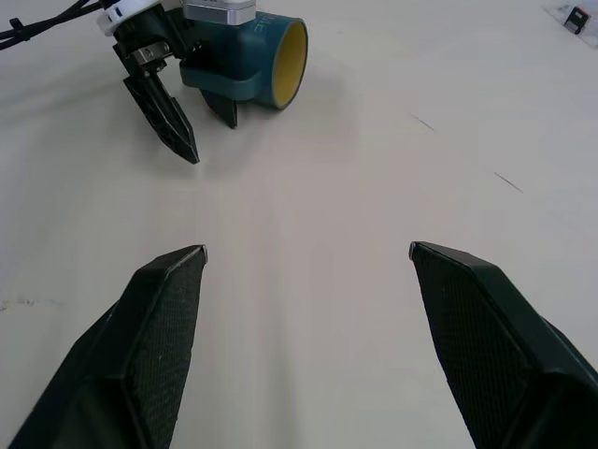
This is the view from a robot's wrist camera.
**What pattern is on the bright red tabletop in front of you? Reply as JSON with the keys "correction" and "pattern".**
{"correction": "The tabletop is whitish, not bright red.", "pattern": "none, it is plain apart from a few marks"}

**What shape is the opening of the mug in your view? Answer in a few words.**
Round, like a circle

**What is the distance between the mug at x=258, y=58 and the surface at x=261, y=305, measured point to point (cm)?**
17.2 centimeters

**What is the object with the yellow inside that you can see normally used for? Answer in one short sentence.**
It is normally used for holding drinks such as coffee or tea.

